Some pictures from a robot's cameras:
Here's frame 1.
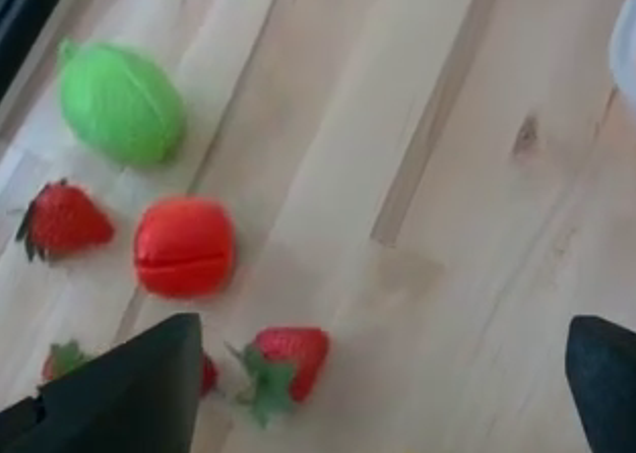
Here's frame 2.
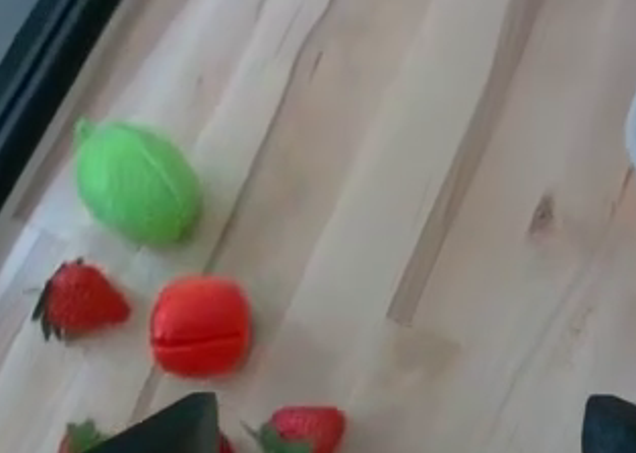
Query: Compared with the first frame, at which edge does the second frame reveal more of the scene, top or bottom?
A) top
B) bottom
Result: A)
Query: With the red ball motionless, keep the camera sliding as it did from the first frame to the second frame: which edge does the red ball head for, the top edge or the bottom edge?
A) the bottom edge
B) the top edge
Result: A)
